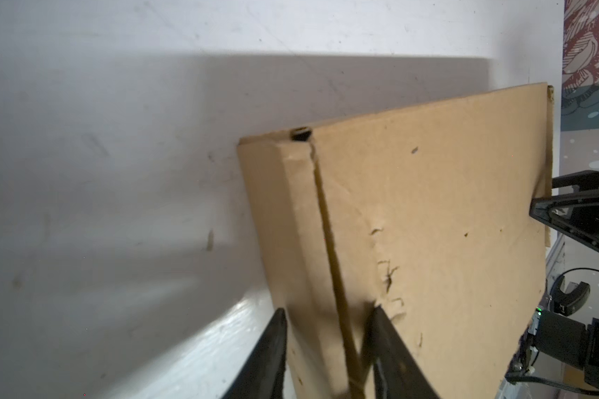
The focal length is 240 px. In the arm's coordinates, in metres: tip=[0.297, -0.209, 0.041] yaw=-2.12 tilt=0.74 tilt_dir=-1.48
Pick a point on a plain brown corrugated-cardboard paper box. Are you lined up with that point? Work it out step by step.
Plain brown corrugated-cardboard paper box: pixel (389, 199)
Going straight down, the gripper lands at: (324, 320)
Offset right in the image ≈ 0.027 m
Offset up in the image ≈ 0.044 m
Image right, in the arm's axes = (cos(yaw), sin(yaw)) = (cos(-2.12), sin(-2.12)) = (-0.522, -0.853)
Image up, in the arm's axes = (-sin(yaw), cos(yaw)) = (0.853, -0.522)
Move = offset right × image right + offset up × image up = 0.027 × (-0.522, -0.853) + 0.044 × (0.853, -0.522) = (0.023, -0.046) m
Goal = tip + move = (0.297, -0.209) + (0.023, -0.046) = (0.320, -0.255) m
Distance to move = √(0.023² + (-0.046)²) = 0.051 m
Lined up (within 0.02 m)? 0.051 ≥ 0.02, so no
